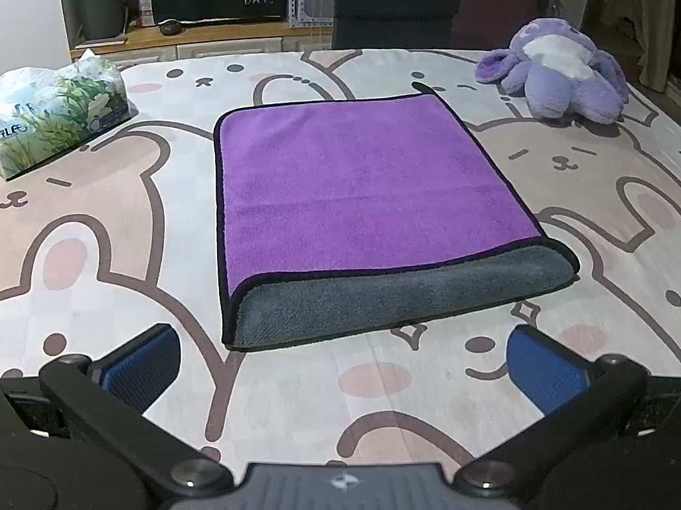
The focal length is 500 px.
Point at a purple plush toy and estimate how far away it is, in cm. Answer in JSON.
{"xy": [552, 63], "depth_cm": 62.2}
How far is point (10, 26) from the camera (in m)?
1.765
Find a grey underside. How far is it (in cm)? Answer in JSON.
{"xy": [287, 311], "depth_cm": 34.7}
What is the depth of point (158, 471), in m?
0.060
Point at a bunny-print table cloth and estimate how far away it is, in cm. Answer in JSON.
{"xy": [91, 249], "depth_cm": 40.0}
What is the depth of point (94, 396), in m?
0.079
